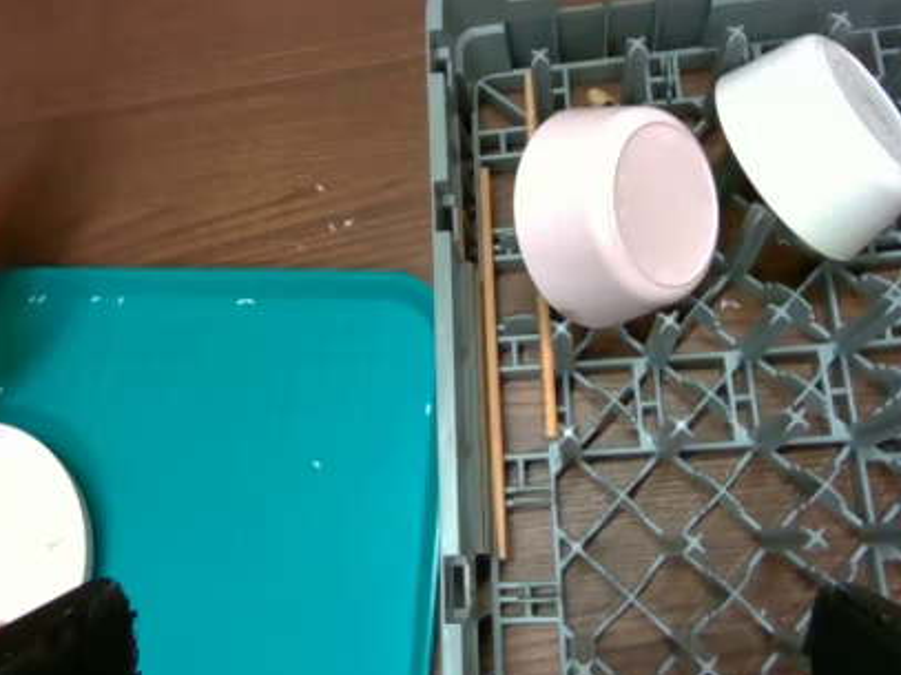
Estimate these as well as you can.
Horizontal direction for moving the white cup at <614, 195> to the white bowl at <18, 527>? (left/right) Left.
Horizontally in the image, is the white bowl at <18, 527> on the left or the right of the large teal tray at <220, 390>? Left.
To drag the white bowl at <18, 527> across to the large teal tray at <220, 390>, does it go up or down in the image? Up.
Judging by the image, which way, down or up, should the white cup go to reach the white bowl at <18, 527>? Down.
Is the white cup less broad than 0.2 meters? Yes.
